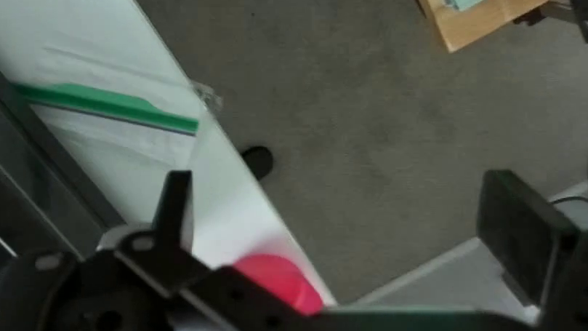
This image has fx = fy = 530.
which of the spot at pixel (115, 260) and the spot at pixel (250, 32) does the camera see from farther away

The spot at pixel (250, 32)

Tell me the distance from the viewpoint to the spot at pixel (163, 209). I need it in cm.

13.2 centimeters

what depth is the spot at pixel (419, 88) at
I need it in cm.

133.7 centimeters

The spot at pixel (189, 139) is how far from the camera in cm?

48.8 centimeters

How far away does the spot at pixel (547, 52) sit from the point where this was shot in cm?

134.4 centimeters

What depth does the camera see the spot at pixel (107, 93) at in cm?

45.8 centimeters

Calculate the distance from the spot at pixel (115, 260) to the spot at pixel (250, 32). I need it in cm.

115.2 centimeters

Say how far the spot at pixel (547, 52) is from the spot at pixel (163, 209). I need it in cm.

139.9 centimeters

